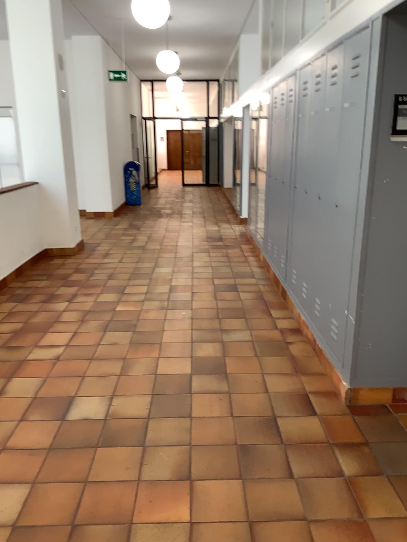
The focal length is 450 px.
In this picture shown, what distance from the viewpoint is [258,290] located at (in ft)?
15.9

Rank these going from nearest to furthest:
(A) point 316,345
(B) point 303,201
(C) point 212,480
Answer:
(C) point 212,480 → (A) point 316,345 → (B) point 303,201

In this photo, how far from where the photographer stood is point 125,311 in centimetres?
427

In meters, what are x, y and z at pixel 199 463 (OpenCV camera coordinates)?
(-0.02, 1.00, 2.26)

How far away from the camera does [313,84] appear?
3395 mm

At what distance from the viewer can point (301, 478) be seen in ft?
7.06

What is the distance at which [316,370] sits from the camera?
3184 millimetres

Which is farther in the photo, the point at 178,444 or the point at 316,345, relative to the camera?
the point at 316,345

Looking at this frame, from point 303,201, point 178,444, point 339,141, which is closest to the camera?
point 178,444

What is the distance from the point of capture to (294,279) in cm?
413

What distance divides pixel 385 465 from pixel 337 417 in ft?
1.39

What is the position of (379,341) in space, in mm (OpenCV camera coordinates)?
(1050, 451, 2680)

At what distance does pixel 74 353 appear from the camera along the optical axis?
3.43 meters

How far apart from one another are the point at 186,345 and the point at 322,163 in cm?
172

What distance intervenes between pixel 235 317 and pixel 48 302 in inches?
73.7

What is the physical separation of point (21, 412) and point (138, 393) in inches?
27.4

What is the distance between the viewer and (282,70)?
4578mm

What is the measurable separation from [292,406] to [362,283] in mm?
852

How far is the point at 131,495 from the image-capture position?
6.77 ft

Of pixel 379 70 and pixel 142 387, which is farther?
pixel 142 387

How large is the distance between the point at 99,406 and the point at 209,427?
0.70 meters

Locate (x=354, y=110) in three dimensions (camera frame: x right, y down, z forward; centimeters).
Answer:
(87, -89, 258)

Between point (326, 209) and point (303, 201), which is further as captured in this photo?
point (303, 201)
